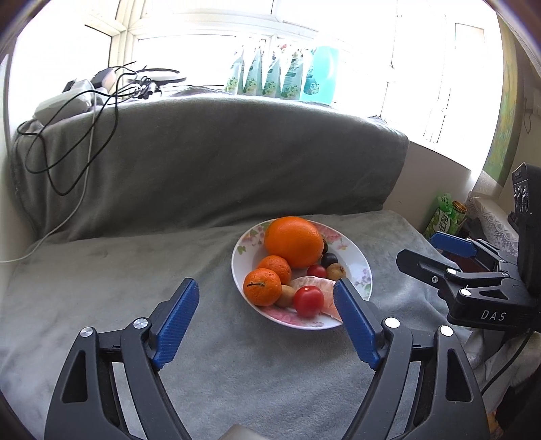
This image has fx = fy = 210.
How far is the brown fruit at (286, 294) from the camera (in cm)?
21.9
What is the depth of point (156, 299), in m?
0.207
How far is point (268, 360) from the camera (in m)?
0.175
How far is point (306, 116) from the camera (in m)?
0.290
